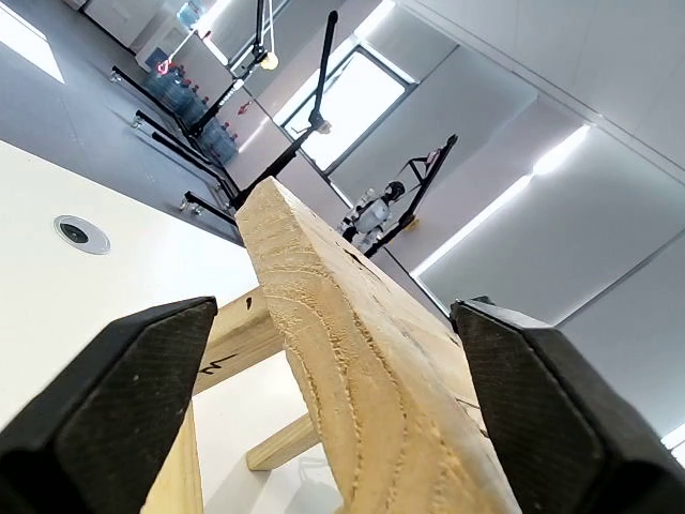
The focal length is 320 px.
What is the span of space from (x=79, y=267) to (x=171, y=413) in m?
0.353

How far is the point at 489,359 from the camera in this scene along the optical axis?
0.080m

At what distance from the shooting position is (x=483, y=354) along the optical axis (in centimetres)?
8.4

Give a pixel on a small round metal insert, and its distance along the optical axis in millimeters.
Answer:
(81, 235), 375 millimeters

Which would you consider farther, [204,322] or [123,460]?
[204,322]

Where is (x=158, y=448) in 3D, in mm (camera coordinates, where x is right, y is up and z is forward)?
(-41, -37, 72)

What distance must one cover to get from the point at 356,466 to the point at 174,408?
45 millimetres

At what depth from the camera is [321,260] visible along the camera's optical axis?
0.363 ft

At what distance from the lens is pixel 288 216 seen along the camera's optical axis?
0.448 ft

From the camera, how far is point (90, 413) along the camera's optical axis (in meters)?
0.052

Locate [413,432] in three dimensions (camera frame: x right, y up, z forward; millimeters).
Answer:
(14, -30, 65)

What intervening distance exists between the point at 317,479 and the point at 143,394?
1.266ft

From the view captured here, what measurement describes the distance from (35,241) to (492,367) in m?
0.418

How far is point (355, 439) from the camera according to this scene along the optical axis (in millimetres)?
71

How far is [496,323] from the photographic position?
0.078 meters

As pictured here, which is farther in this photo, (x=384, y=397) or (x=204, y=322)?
(x=204, y=322)

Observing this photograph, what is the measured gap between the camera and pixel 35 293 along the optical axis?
280 millimetres

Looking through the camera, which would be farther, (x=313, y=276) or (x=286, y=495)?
(x=286, y=495)
